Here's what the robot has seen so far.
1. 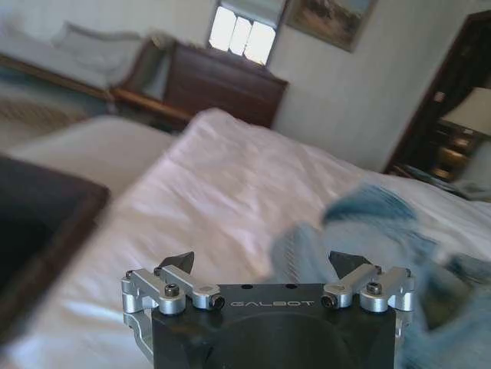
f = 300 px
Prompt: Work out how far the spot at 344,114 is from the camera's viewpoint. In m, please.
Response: Estimated at 3.57 m.

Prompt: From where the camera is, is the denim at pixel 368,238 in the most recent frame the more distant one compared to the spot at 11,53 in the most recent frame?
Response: No.

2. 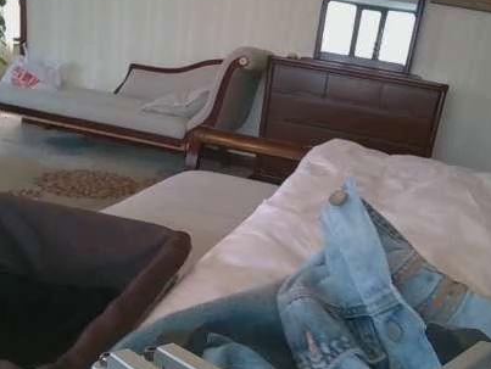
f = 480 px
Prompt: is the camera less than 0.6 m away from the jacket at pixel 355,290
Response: Yes.

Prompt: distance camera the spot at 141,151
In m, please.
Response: The depth is 3.83 m.

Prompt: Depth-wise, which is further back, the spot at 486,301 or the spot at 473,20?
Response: It's the spot at 473,20.

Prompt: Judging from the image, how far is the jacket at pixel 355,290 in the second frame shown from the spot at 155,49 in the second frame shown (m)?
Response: ~3.74 m

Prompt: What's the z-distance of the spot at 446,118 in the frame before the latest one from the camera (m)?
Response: 2.35 m from the camera.

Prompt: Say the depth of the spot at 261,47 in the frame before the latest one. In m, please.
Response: The spot at 261,47 in the frame before the latest one sits about 3.26 m away.

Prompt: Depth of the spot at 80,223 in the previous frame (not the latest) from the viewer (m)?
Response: The depth is 0.40 m.

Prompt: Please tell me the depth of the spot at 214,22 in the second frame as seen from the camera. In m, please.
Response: That's 3.74 m.

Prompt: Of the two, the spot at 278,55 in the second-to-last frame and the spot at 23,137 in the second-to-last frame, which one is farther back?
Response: The spot at 278,55 in the second-to-last frame.

